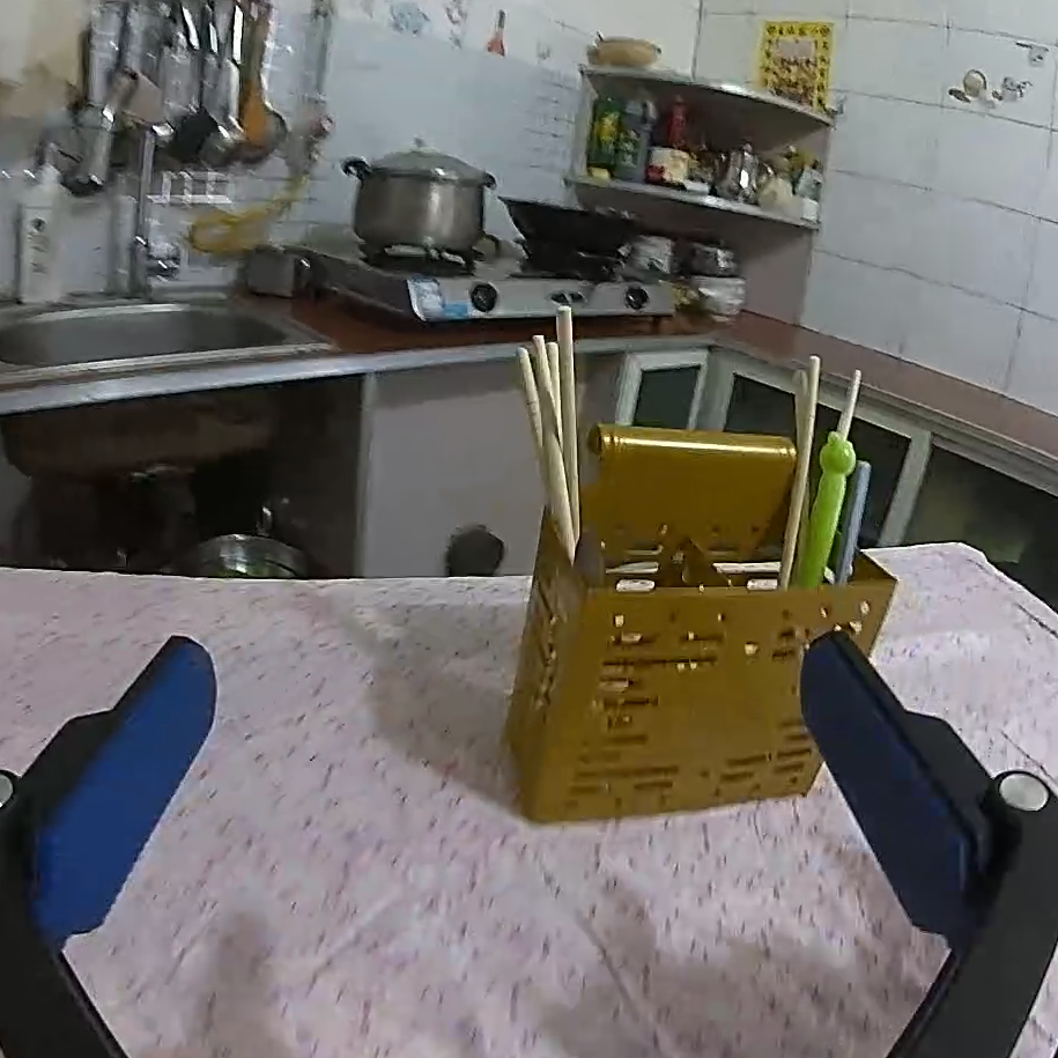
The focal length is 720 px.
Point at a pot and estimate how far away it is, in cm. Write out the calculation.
Location: (419, 199)
Edge pixels: (354, 199), (484, 212)
Apparent size = √((484 - 354)² + (212 - 199)²) = 131 px
Actual size ≈ 23.2 cm
Depth = focal length × actual size / apparent size = 720 × 23.2 / 131 = 127.5 cm
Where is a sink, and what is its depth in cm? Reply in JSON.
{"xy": [135, 341], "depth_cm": 104.1}
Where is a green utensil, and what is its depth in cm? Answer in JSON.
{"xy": [828, 503], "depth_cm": 32.3}
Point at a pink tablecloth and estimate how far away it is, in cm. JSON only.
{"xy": [332, 864], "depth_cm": 24.9}
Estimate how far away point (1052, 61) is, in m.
1.230
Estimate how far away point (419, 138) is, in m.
1.533
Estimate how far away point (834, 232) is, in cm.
182.6
